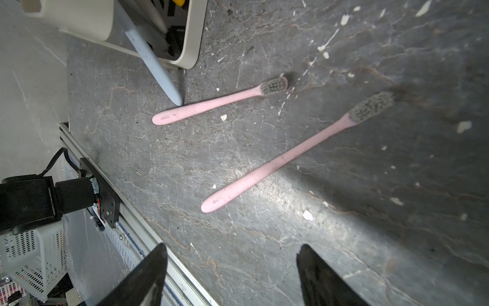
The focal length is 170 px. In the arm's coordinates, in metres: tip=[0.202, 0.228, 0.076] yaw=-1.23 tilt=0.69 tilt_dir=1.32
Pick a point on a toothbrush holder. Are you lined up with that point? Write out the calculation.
Toothbrush holder: at (194, 40)
Going straight down, the gripper lands at: (279, 209)
Offset right in the picture ~ -0.088 m
Offset up in the picture ~ 0.148 m
Picture right, in the arm's axes = (cos(yaw), sin(yaw)) = (cos(-1.23), sin(-1.23)) = (0.334, -0.942)
Picture up, in the arm's axes = (-sin(yaw), cos(yaw)) = (0.942, 0.334)
Move = offset right * picture right + offset up * picture up = -0.088 * (0.334, -0.942) + 0.148 * (0.942, 0.334) = (0.110, 0.132) m
Goal = tip + move = (0.202, 0.228) + (0.110, 0.132) = (0.312, 0.360) m
Distance to move = sqrt(0.110**2 + 0.132**2) = 0.172 m
Lined up (within 0.02 m)? 0.172 >= 0.02, so no
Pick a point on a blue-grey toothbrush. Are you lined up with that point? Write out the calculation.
Blue-grey toothbrush: at (153, 61)
Going straight down, the gripper lands at: (279, 209)
Offset right in the picture ~ -0.115 m
Offset up in the picture ~ 0.126 m
Picture right, in the arm's axes = (cos(yaw), sin(yaw)) = (cos(-1.23), sin(-1.23)) = (0.334, -0.942)
Picture up, in the arm's axes = (-sin(yaw), cos(yaw)) = (0.942, 0.334)
Move = offset right * picture right + offset up * picture up = -0.115 * (0.334, -0.942) + 0.126 * (0.942, 0.334) = (0.080, 0.150) m
Goal = tip + move = (0.202, 0.228) + (0.080, 0.150) = (0.282, 0.378) m
Distance to move = sqrt(0.080**2 + 0.150**2) = 0.170 m
Lined up (within 0.02 m)? 0.170 >= 0.02, so no
